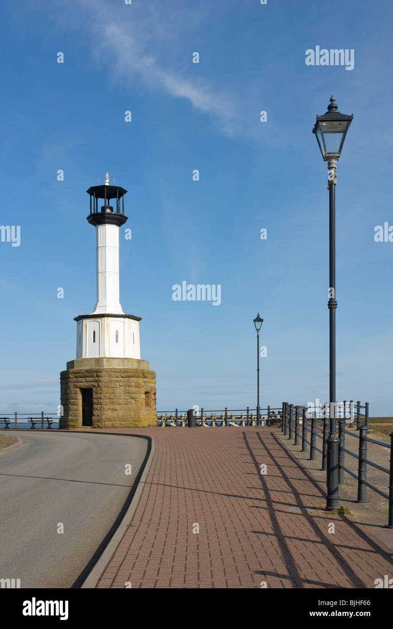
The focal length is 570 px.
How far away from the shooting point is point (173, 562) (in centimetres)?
614

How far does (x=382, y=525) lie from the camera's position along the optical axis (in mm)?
7793

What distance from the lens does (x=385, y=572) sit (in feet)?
18.9

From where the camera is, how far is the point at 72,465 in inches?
616

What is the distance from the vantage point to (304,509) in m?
8.92

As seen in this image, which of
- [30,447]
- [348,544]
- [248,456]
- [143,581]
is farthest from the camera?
[30,447]

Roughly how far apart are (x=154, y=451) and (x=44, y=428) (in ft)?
89.5

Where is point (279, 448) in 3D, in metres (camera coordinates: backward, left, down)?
(-16.89, -2.47, 3.99)

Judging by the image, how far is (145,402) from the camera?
3556cm

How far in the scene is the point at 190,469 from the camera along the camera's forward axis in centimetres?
1377

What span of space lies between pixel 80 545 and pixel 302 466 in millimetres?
7203

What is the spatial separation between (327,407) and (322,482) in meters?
1.50

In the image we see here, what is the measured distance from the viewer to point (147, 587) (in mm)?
5320

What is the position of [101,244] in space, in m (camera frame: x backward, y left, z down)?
(-36.66, 6.15, -4.55)

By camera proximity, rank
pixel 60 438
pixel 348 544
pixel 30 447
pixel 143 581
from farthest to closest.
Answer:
pixel 60 438, pixel 30 447, pixel 348 544, pixel 143 581

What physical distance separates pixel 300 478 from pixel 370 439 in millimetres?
3921

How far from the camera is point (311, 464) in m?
13.6

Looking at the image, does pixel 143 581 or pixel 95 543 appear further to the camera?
pixel 95 543

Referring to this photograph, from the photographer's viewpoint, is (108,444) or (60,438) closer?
(108,444)

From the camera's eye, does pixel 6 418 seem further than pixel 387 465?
Yes

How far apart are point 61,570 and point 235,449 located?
11.6 meters

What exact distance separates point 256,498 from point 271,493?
0.57m

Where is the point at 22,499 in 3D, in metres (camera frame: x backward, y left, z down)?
(-10.51, 3.22, 3.43)
